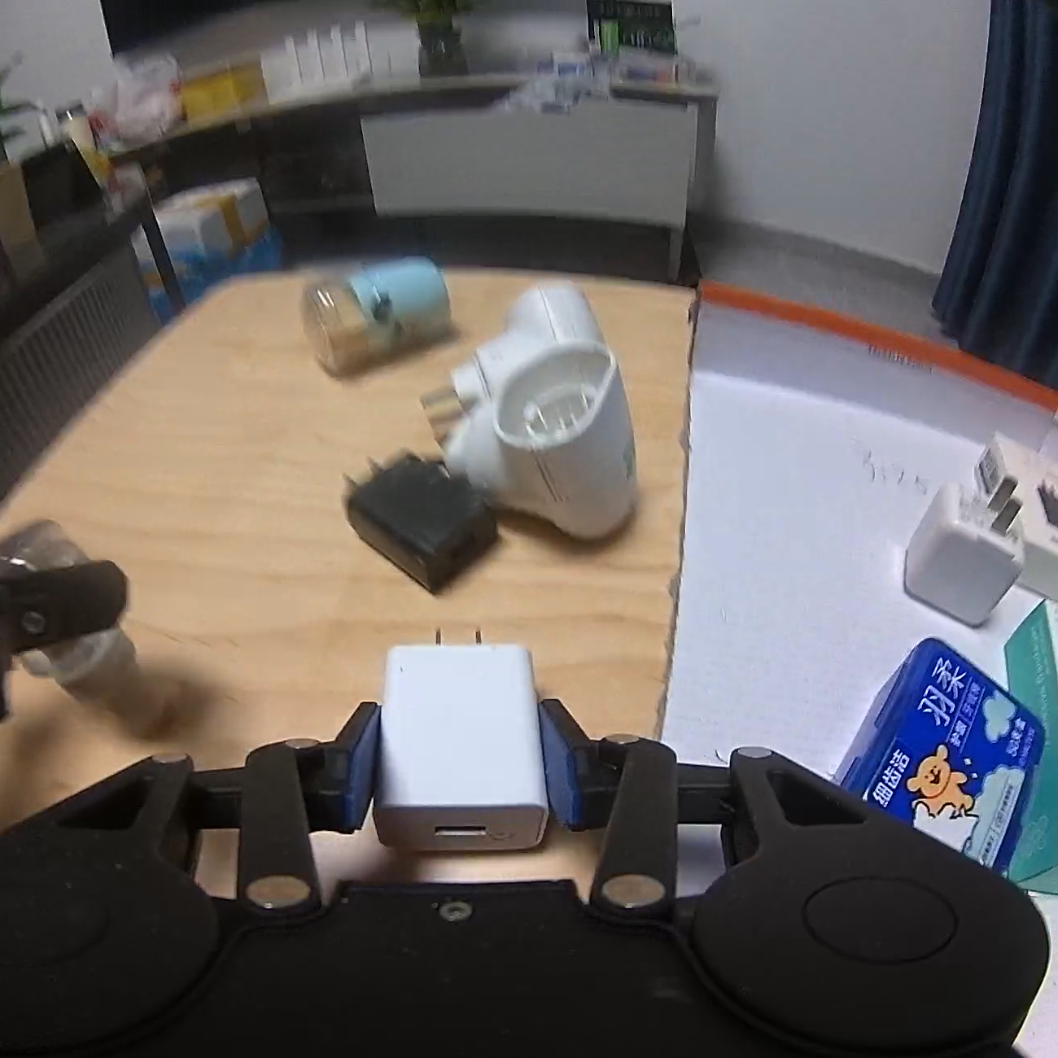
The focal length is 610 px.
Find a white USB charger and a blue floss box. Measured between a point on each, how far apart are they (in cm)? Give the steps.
White USB charger: at (461, 750), depth: about 12.6 cm
Blue floss box: at (949, 750), depth: about 11.8 cm
Offset across the image: about 13.1 cm
Depth offset = 12.6 - 11.8 = 0.8 cm
Total distance = sqrt(offset across the image^2 + depth offset^2) = sqrt(13.1^2 + 0.8^2) = 13.1 cm
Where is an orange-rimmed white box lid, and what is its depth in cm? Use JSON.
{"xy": [817, 425], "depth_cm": 24.9}
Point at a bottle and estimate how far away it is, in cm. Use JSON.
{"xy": [95, 662], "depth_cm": 14.8}
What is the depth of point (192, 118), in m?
1.104
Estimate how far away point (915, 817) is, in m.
0.110
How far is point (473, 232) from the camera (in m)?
1.359
